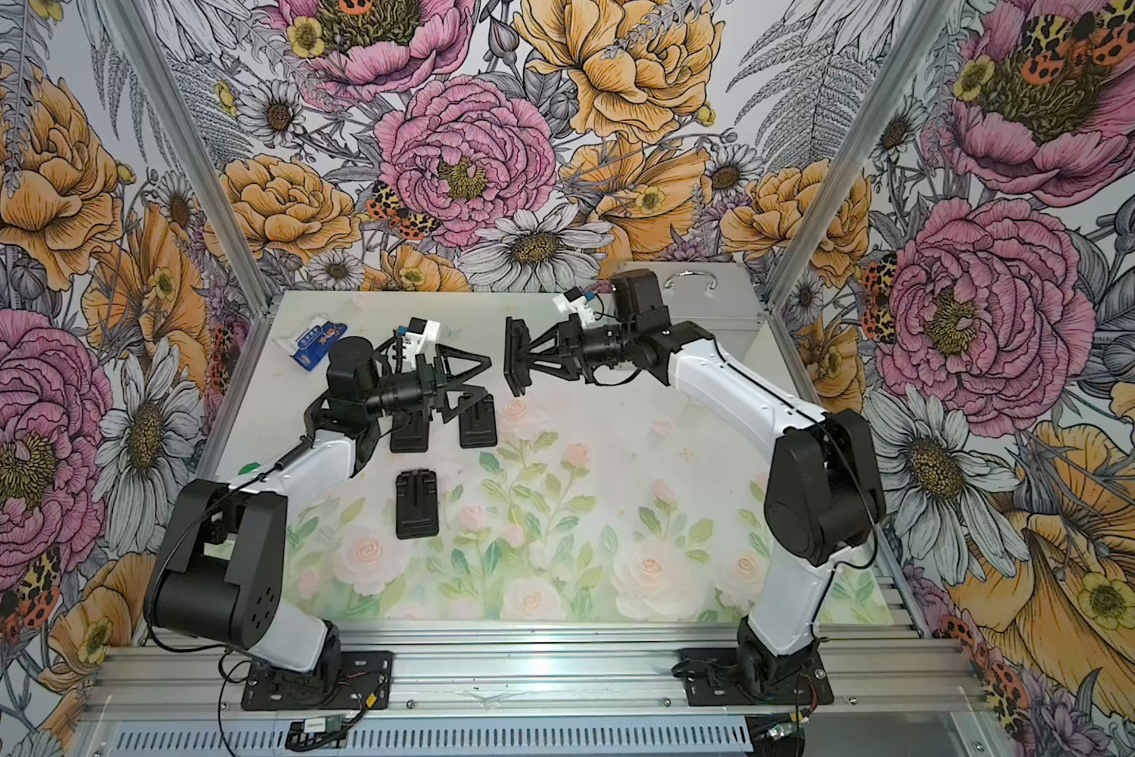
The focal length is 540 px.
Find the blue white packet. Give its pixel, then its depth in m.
(312, 349), 1.123 m
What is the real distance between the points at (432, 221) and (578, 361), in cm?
51.2
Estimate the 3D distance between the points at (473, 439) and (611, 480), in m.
0.258
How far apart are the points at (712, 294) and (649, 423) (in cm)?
27.6
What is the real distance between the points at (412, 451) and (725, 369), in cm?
58.6
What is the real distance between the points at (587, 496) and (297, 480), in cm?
54.7
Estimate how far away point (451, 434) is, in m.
1.020
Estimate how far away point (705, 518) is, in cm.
90.8
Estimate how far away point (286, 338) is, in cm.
111.2
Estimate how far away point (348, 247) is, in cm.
117.5
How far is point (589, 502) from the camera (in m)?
0.929
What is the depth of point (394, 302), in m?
1.253
